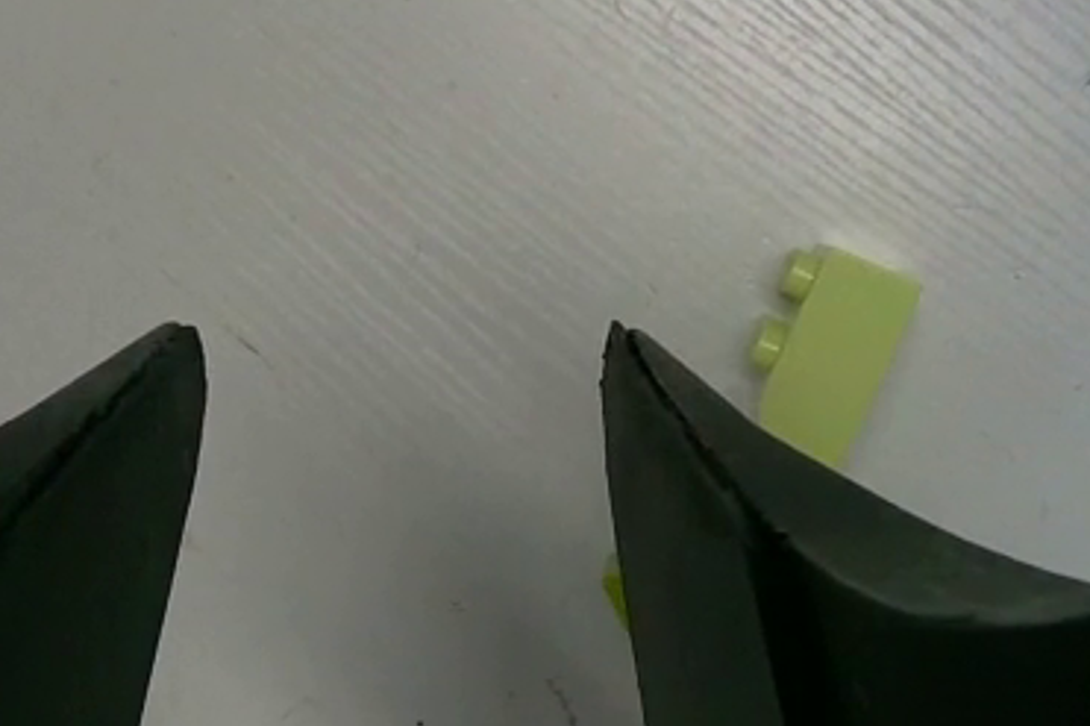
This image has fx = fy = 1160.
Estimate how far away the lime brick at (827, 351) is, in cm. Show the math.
Actual size ≈ 2.6 cm
Edges: (758, 321), (882, 375)
Size in the image = √((882 − 758)² + (375 − 321)²) = 135 px
Distance = focal length × actual size ÷ size in the image = 1160 × 2.6 ÷ 135 = 22.3 cm
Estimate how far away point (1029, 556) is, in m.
0.243
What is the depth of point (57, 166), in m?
0.296
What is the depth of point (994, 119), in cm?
24.4
